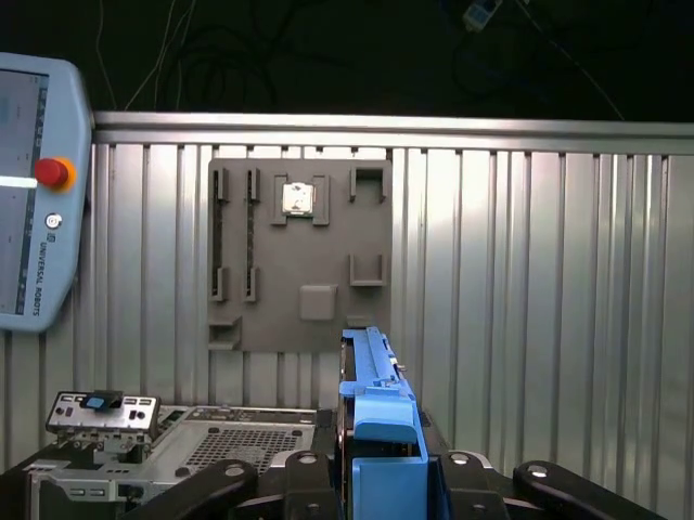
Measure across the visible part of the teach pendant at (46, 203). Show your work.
Real size: about 29.1 cm
Edges: (46, 57), (46, 328)
Apparent size = 328 - 57 = 271 px
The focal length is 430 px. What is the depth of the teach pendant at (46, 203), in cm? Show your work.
Depth = focal length * real size / apparent size = 430 * 29.1 / 271 = 46.2 cm
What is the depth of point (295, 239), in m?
0.479
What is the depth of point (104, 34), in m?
1.315
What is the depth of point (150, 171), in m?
0.487
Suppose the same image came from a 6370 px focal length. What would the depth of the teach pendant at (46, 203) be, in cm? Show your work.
Depth = focal length * real size / apparent size = 6370 * 29.1 / 271 = 684.0 cm
